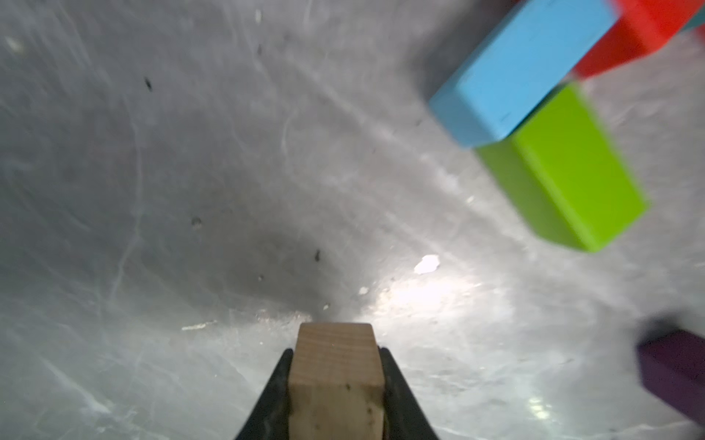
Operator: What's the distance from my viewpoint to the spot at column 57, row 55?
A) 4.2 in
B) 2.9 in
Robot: A
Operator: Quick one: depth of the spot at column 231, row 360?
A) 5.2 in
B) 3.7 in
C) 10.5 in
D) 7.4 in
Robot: A
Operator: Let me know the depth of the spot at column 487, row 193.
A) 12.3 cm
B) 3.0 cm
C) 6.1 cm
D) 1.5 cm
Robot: A
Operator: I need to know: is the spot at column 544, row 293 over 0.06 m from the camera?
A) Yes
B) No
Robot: A
